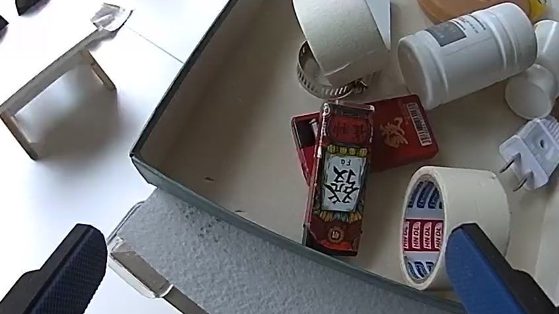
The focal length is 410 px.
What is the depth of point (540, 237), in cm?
18.0
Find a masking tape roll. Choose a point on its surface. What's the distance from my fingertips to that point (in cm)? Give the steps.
Where the fingertips would meet: at (274, 218), depth ≈ 13.1 cm
Masking tape roll: at (335, 17), depth ≈ 16.4 cm
Ahead = object depth − fingertip depth = 16.4 − 13.1 = 3.3 cm
Right of the fingertips ≈ 2.5 cm
Down from the fingertips ≈ -7.4 cm
Total distance = √(ahead² + right² + down²) = √(3.3² + 2.5² + (-7.4)²) = 8.5 cm
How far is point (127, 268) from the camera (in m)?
0.171
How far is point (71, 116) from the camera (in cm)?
80.5
